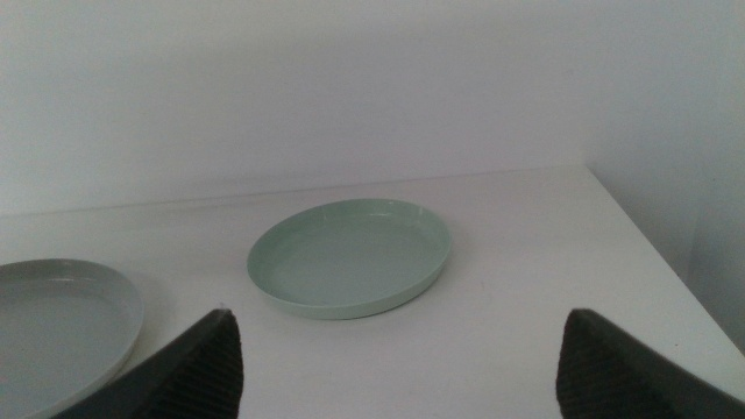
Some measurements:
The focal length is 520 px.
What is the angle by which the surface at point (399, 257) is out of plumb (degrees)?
89 deg.
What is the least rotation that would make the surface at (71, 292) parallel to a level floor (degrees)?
25 deg.
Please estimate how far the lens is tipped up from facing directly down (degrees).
64 deg.
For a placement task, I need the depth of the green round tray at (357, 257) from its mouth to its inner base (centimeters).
1.6 centimetres.
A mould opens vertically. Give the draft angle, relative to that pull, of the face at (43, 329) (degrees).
89 deg.
